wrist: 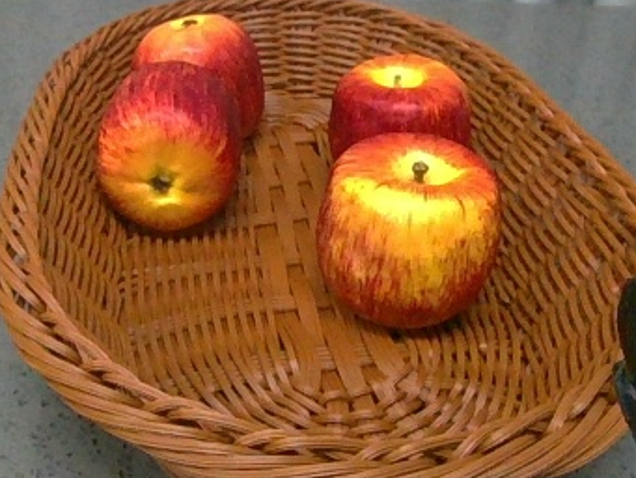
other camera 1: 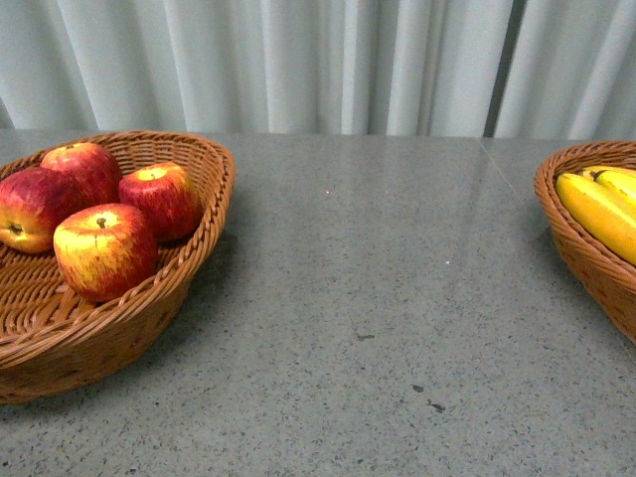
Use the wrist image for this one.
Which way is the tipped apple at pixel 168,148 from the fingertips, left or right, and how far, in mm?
33 left

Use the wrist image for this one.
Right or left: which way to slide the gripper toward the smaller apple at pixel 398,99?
right

